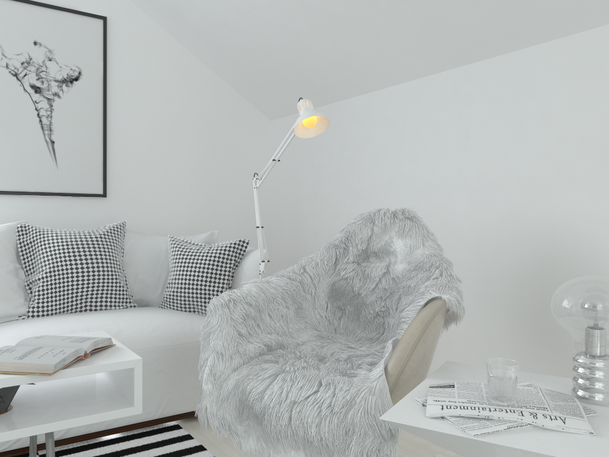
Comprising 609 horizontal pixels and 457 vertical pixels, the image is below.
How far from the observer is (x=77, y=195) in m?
3.06

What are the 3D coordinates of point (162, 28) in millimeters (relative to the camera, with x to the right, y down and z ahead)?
(-901, -1267, 3338)

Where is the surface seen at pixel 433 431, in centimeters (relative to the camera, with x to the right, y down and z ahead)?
(25, 39, 101)

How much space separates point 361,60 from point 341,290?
1314mm

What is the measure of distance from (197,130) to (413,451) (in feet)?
7.76

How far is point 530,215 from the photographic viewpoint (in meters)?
2.13

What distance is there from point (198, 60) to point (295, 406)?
2.69 metres

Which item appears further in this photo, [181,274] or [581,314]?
[181,274]

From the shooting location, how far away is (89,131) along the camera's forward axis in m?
3.10

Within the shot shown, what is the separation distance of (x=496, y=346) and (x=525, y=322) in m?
0.18

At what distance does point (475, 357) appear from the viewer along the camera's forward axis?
2358mm

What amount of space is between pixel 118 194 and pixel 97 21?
3.37 ft

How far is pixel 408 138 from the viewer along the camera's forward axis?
2691mm

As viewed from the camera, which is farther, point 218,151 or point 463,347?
point 218,151

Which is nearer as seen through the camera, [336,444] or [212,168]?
[336,444]

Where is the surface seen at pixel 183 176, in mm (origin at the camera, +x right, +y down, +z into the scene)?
(-789, -339, 3437)

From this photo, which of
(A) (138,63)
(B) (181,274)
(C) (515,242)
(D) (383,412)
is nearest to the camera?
(D) (383,412)

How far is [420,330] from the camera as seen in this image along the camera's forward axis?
1401mm

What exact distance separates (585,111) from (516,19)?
17.5 inches

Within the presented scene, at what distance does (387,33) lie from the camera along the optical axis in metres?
2.44

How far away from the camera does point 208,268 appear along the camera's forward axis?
103 inches

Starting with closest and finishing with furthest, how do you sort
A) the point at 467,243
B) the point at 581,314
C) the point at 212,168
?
the point at 581,314, the point at 467,243, the point at 212,168

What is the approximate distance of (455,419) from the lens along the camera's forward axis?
1.05 meters
